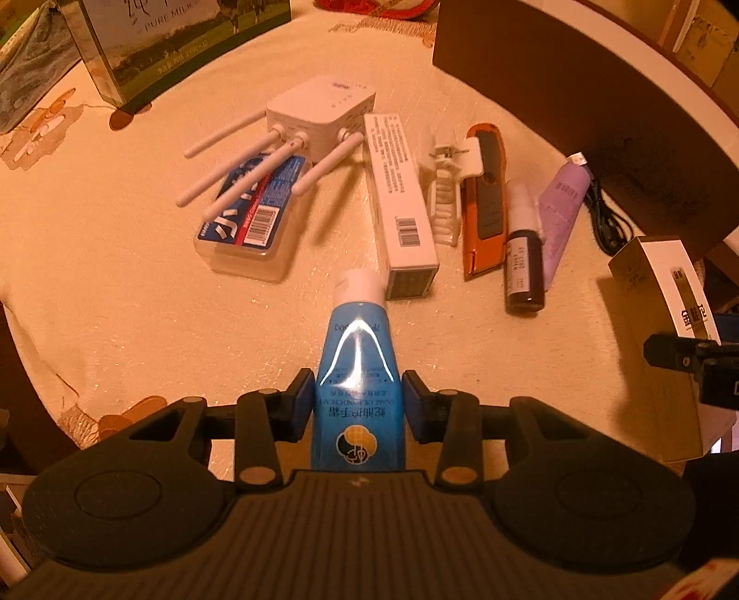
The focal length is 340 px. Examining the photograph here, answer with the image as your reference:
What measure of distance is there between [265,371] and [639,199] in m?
0.327

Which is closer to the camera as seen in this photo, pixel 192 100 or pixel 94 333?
pixel 94 333

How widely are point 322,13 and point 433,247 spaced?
475 mm

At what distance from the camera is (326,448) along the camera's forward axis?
12.2cm

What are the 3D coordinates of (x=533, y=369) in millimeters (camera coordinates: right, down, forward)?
(107, 47, 188)

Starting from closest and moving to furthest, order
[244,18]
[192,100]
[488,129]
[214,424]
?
[214,424]
[488,129]
[192,100]
[244,18]

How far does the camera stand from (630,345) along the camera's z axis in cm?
19.3

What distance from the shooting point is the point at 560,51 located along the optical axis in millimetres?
196

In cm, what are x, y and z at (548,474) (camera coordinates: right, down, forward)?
(3.8, 3.7, 5.5)

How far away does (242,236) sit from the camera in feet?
0.619

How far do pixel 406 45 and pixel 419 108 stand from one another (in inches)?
5.85

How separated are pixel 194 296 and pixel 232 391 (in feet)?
0.223

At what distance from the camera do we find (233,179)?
0.679 feet

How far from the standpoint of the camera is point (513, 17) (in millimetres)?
205

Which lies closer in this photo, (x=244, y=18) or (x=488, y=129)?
(x=488, y=129)

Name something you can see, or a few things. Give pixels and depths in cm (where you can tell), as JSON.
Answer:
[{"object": "brown printed motif", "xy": [120, 423]}, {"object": "counter", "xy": [115, 295], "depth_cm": 20.6}]

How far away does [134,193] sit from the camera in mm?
245

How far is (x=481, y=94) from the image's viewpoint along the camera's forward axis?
11.85 inches
